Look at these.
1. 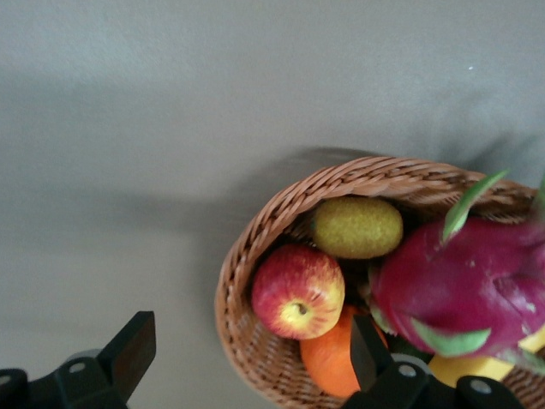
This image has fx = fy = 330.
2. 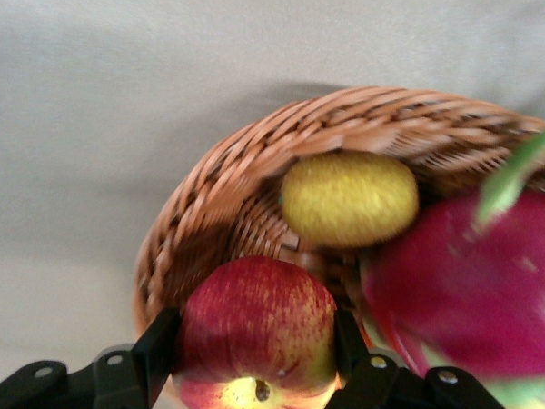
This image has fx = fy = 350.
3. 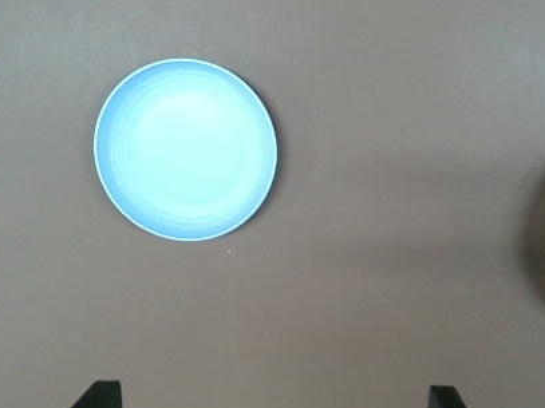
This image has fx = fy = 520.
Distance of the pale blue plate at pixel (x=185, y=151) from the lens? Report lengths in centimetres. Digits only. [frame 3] 59.5
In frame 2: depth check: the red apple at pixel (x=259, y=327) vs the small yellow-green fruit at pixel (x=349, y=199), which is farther small yellow-green fruit
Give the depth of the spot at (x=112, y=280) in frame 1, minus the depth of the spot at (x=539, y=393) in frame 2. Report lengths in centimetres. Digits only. 19.3
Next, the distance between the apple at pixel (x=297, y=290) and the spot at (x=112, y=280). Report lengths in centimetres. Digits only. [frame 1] 19.2
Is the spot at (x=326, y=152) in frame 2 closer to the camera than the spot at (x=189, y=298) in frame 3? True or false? True
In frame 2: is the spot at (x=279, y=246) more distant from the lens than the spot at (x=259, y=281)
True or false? True
